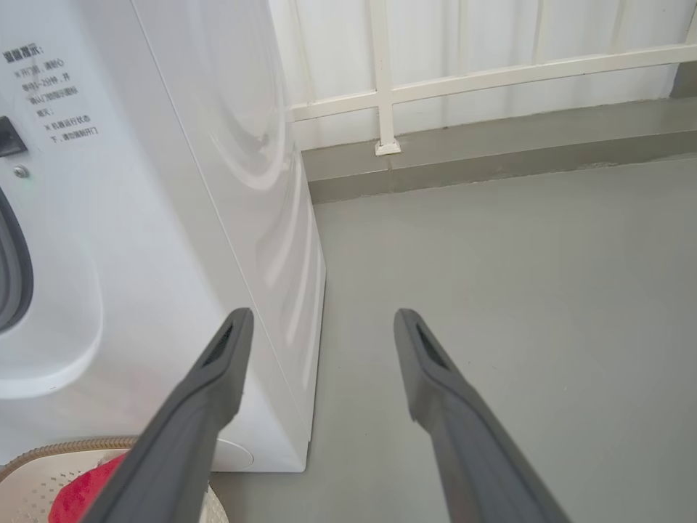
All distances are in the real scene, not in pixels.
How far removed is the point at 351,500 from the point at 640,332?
0.477m

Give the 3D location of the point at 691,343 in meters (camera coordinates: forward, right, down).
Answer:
(0.526, 0.477, 0.115)

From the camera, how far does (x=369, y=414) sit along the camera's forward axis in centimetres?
51.0

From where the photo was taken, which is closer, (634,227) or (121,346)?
(121,346)

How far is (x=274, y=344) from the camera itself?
14.07 inches

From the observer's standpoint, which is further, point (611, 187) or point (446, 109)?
point (446, 109)

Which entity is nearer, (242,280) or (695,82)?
(242,280)

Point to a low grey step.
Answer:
(537, 137)

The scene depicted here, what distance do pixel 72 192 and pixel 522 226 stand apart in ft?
2.590

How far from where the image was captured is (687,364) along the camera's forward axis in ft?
1.655

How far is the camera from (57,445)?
1.248 feet

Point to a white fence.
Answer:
[382,72]

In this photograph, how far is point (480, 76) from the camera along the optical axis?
920mm

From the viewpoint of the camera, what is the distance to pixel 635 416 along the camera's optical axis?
0.464m

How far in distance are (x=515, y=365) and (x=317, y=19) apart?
34.36 inches

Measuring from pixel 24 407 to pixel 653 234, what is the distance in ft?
3.338

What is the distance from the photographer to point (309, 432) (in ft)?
1.541

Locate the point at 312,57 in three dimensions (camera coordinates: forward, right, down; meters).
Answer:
(0.909, -0.094, -0.532)

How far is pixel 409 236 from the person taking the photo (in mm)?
814
